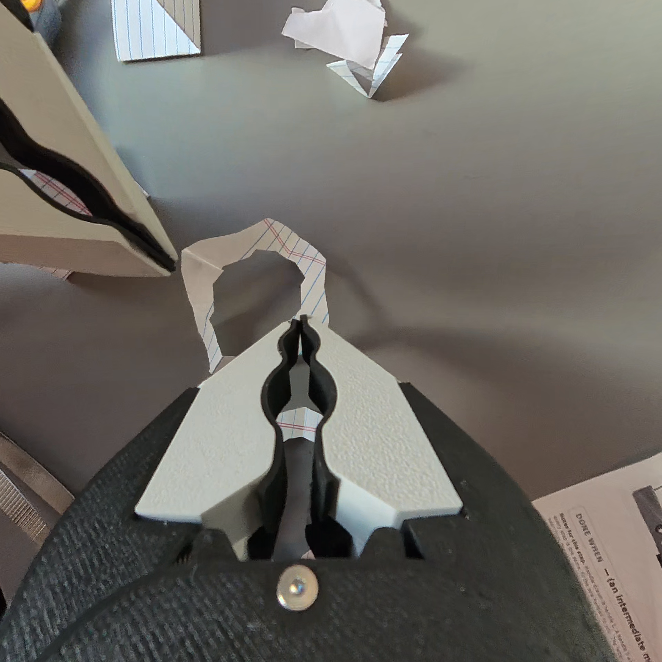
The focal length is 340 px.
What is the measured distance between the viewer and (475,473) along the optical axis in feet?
0.238

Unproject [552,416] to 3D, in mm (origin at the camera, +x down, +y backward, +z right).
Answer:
(45, -179, 109)

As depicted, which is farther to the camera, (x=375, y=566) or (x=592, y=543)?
(x=592, y=543)

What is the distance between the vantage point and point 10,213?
3.08 inches

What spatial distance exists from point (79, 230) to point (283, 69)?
154 millimetres

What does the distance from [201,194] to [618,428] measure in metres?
0.245

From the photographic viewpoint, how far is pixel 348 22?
7.24 inches

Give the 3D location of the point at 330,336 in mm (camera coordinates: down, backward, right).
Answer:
(3, -118, -1)

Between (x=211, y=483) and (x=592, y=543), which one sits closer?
(x=211, y=483)

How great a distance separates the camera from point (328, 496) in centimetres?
7.0

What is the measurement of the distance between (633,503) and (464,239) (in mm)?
155

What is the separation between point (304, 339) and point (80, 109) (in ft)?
0.304

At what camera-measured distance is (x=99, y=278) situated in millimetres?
177

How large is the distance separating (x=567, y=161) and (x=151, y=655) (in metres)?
0.241

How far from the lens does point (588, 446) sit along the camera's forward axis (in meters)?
0.179

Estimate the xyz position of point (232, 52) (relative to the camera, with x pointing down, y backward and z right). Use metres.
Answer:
(-0.148, -0.189, -0.055)

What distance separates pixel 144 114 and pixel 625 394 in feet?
0.946

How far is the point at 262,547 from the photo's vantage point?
0.168 m

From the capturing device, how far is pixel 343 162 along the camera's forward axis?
0.611ft

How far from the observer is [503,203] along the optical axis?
187 millimetres
